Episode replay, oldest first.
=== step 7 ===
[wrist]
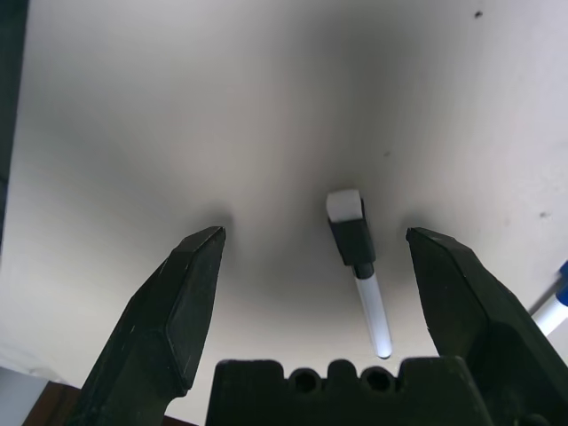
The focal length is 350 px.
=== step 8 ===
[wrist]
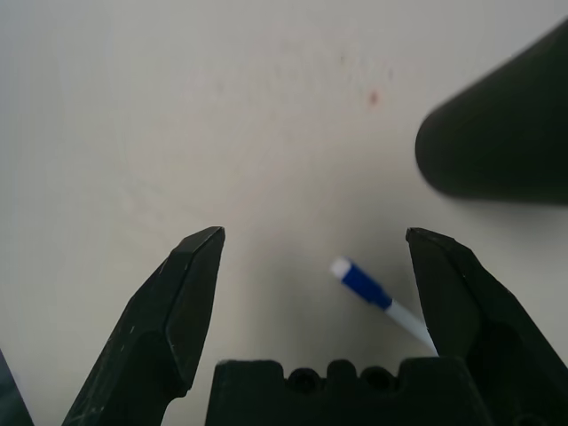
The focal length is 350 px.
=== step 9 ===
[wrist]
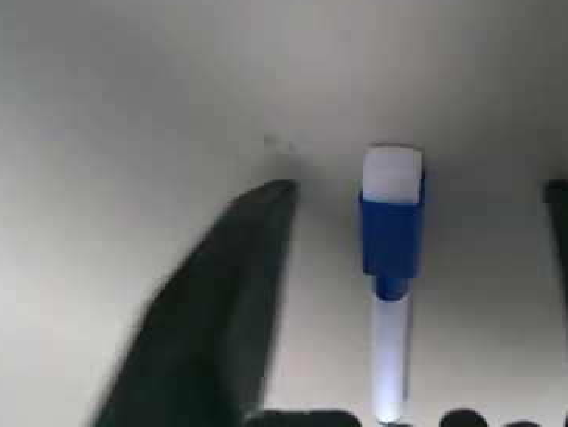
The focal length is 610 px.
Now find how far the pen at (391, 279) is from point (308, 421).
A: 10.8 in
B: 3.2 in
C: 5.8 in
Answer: B
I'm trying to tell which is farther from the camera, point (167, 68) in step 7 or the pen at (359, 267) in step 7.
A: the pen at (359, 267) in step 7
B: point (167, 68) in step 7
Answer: A
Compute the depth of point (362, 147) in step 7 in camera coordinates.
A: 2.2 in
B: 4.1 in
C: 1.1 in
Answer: B
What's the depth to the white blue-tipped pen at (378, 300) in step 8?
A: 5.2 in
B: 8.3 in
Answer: B
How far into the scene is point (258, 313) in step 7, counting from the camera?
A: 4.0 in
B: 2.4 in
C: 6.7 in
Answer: C
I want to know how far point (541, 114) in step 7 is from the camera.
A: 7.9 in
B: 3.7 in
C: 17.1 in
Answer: B
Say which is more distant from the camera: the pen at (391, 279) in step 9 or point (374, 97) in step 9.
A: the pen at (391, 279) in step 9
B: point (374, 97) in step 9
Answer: A
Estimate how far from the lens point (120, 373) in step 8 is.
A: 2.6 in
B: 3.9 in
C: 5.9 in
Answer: A
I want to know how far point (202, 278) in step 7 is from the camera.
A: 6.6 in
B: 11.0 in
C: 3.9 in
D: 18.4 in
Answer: C
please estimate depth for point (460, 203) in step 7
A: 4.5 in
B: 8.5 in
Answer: A
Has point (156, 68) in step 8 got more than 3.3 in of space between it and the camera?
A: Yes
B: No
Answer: A
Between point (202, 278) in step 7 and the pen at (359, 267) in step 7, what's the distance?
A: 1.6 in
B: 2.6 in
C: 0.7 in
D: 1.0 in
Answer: B
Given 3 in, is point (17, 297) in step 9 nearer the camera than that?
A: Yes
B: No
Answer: B
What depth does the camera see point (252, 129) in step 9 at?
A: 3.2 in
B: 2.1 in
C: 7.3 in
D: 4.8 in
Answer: D
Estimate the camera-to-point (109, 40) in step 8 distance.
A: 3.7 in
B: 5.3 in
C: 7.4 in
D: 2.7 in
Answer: C
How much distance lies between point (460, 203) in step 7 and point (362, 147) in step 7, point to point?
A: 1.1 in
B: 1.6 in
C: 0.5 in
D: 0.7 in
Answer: B
